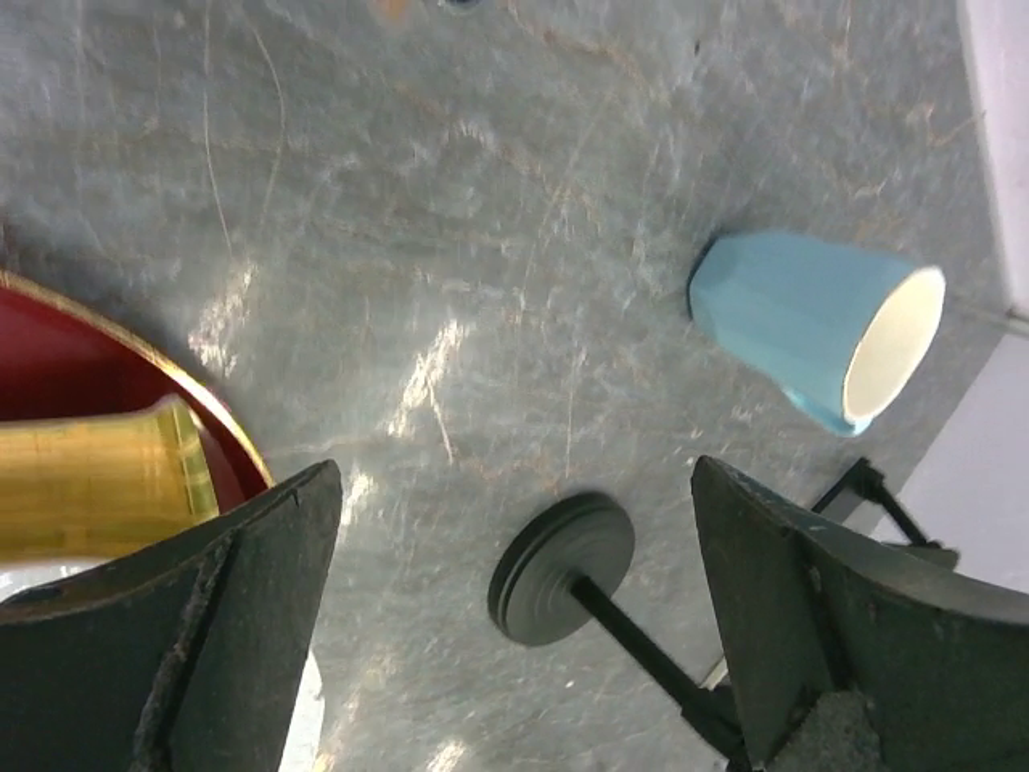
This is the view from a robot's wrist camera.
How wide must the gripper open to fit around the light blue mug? 7.7 centimeters.
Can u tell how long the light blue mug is 12.4 centimeters.
